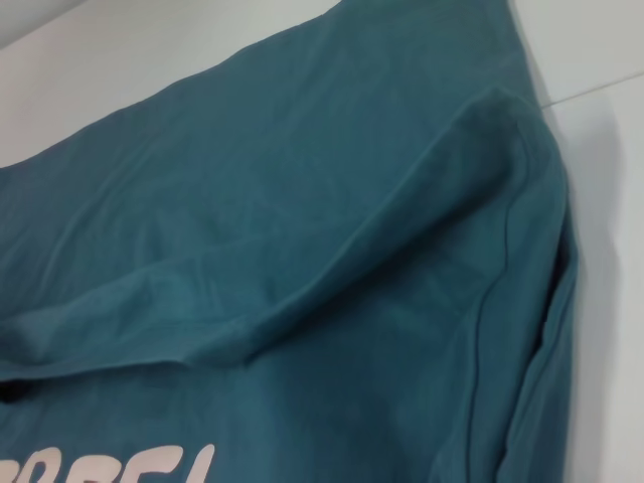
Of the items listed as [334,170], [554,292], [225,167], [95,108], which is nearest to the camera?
[554,292]

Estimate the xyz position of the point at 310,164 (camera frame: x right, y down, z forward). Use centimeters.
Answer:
(-1.1, -5.1, 38.5)

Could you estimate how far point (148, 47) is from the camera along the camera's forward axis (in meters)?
0.675

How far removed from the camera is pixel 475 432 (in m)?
0.220

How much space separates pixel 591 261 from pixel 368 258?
9.7 cm

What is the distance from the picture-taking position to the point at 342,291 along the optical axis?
295 millimetres

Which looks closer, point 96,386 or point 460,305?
point 460,305

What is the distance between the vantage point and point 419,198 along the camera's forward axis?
0.285 metres

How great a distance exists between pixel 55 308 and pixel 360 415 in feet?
0.867

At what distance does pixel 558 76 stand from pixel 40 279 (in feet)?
1.243

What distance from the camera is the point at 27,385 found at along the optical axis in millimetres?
378

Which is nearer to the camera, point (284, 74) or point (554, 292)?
point (554, 292)

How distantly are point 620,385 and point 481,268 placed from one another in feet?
0.247

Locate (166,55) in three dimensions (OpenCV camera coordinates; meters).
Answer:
(-0.166, -0.195, 0.633)

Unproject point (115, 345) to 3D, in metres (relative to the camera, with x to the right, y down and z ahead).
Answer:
(-0.126, 0.060, 0.363)

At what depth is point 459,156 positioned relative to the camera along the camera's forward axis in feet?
0.923

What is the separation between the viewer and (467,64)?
1.225 feet

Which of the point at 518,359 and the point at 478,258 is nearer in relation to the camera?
the point at 518,359

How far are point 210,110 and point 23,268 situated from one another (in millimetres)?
193

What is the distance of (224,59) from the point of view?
0.556 metres

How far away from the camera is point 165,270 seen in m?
0.389

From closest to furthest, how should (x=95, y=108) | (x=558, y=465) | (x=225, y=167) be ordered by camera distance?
(x=558, y=465) → (x=225, y=167) → (x=95, y=108)

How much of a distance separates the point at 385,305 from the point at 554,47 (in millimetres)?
183
